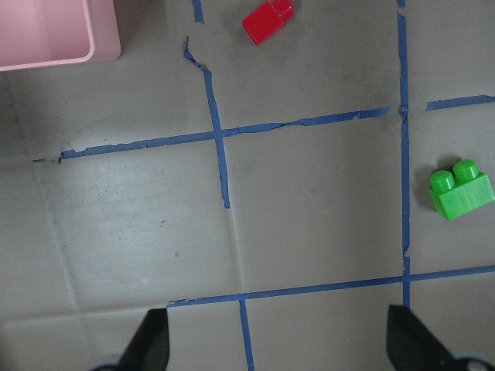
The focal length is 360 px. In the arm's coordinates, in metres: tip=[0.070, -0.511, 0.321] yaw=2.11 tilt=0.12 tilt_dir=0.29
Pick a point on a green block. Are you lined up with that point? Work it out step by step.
Green block: at (456, 195)
Spot straight below the gripper: (265, 179)
Offset right in the image ~ 0.240 m
Offset up in the image ~ -0.019 m
Image right, in the arm's axes = (cos(yaw), sin(yaw)) = (cos(2.11), sin(2.11)) = (-0.513, 0.858)
Image up, in the arm's axes = (-sin(yaw), cos(yaw)) = (-0.858, -0.513)
Move = offset right * image right + offset up * image up = 0.240 * (-0.513, 0.858) + (-0.019) * (-0.858, -0.513) = (-0.107, 0.216) m
Target = tip + move = (0.070, -0.511) + (-0.107, 0.216) = (-0.037, -0.295) m
Distance to move = sqrt((-0.107)**2 + 0.216**2) = 0.241 m
Lined up (within 0.02 m)? 0.241 >= 0.02, so no
